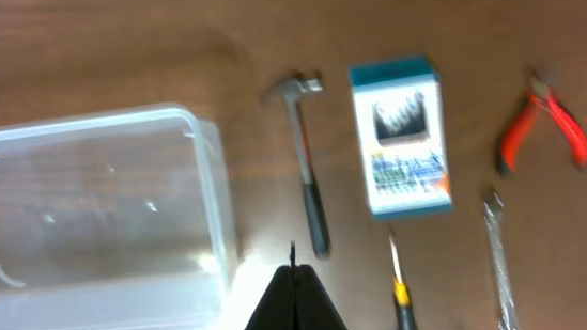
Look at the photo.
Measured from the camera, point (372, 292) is 367 millimetres away.
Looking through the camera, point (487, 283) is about 358 millimetres away.
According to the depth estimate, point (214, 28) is 345 millimetres from the camera.
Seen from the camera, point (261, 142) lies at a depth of 356 millimetres.
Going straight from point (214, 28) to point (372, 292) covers 317 millimetres.
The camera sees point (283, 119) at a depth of 352 millimetres.
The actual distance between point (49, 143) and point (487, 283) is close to 487 millimetres.
